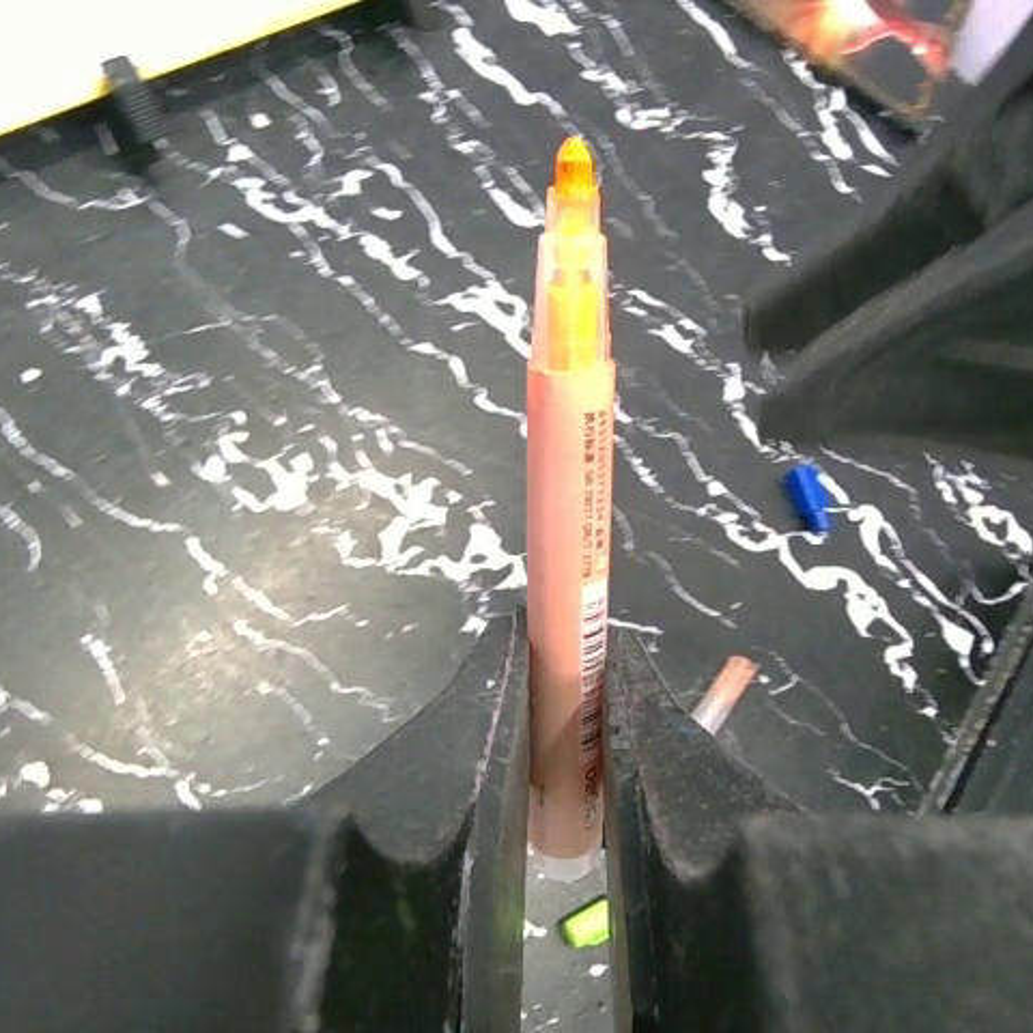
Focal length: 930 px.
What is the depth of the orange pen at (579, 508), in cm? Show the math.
Real size ≈ 1.0 cm
Edges: (528, 508), (610, 508)
Size in pixels = 610 - 528 = 82 px
Depth = focal length * real size / size in pixels = 930 * 1.0 / 82 = 11.3 cm
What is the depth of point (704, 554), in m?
0.438
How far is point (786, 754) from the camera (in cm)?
42.4
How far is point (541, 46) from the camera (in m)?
0.488
